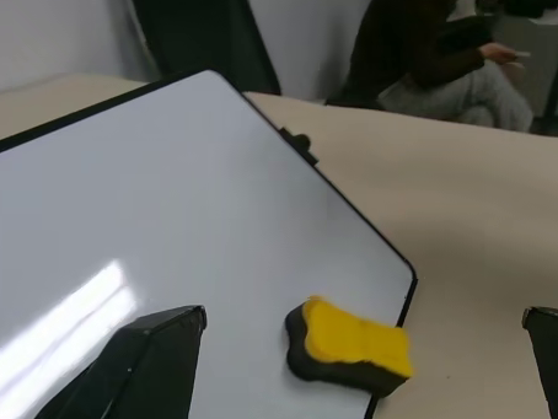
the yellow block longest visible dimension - 7 cm.
